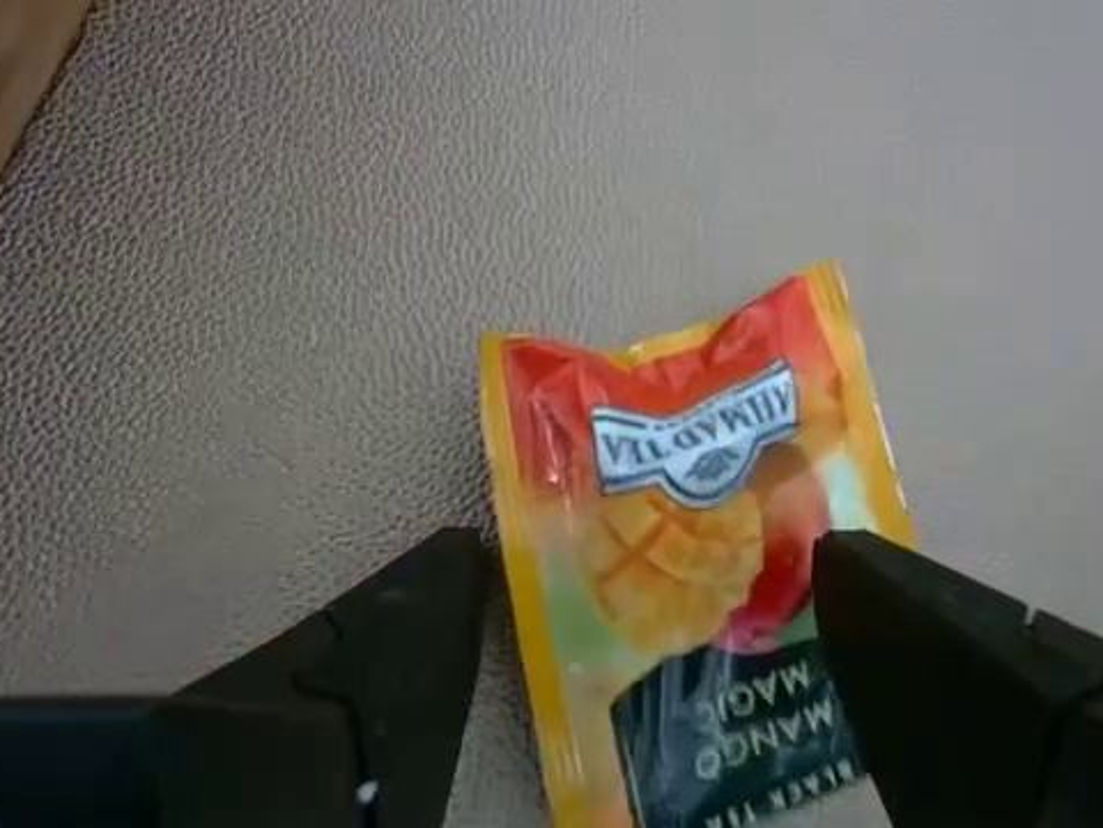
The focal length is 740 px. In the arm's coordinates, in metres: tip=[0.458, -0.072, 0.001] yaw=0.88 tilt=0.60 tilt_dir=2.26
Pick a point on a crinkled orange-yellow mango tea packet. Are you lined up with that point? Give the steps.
Crinkled orange-yellow mango tea packet: at (692, 534)
Where the gripper would land if lowered straight down: (649, 545)
Offset right in the picture: about 0.004 m
Offset up in the picture: about 0.000 m
Picture right, in the arm's axes = (cos(yaw), sin(yaw)) = (cos(0.88), sin(0.88)) = (0.637, 0.771)
Picture up, in the arm's axes = (-sin(yaw), cos(yaw)) = (-0.771, 0.637)
Move = offset right * picture right + offset up * picture up = 0.004 * (0.637, 0.771) + 0.000 * (-0.771, 0.637) = (0.003, 0.003) m
Goal = tip + move = (0.458, -0.072) + (0.003, 0.003) = (0.461, -0.069) m
Distance to move = sqrt(0.003^2 + 0.003^2) = 0.004 m
Lined up (within 0.02 m)? 0.004 < 0.02, so yes
